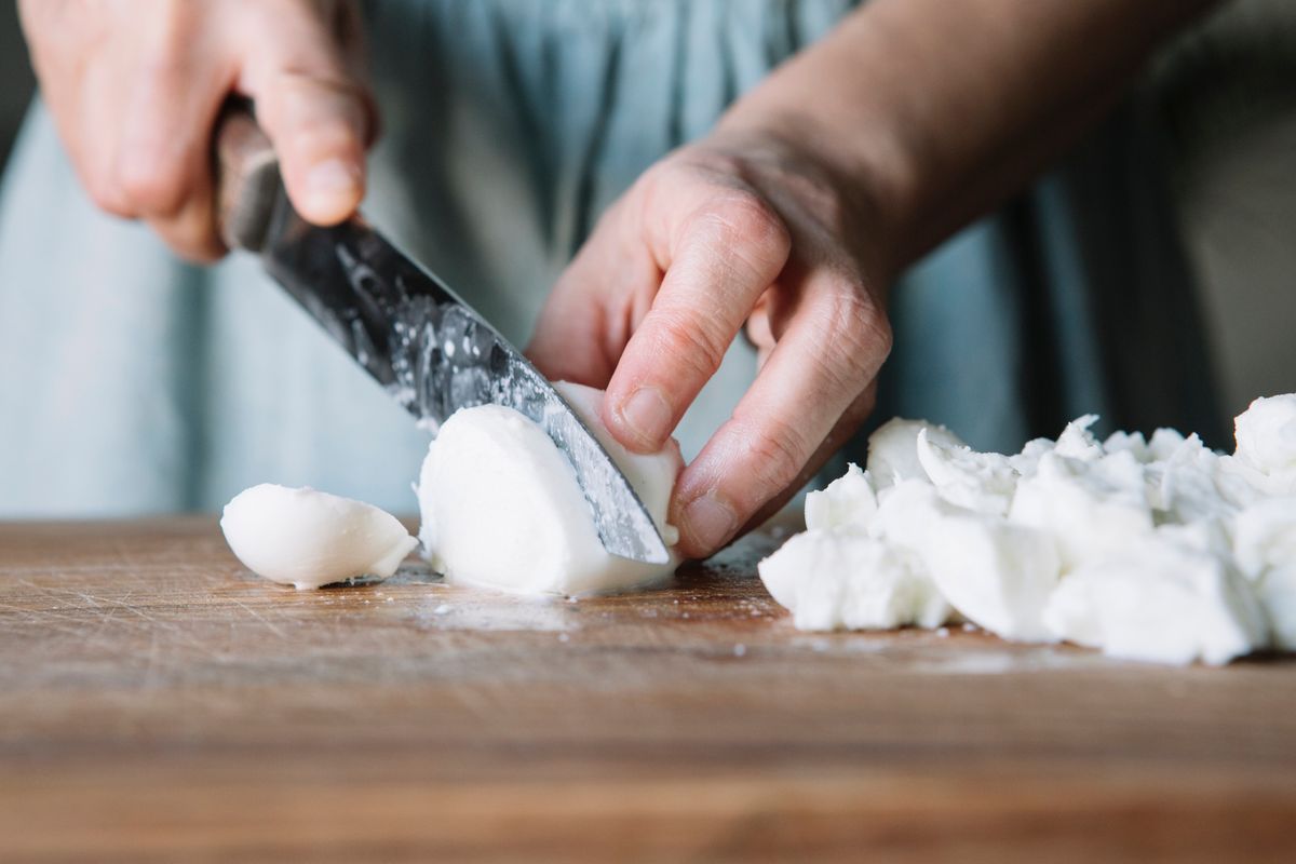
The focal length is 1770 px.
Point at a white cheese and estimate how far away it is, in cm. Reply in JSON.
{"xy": [531, 504], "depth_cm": 43.8}
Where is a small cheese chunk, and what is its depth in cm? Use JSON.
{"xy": [1159, 605], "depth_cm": 36.6}
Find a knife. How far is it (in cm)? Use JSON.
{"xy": [408, 324], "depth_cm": 50.6}
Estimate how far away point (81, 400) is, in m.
0.731
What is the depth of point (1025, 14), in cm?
63.4
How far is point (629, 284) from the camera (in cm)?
52.6
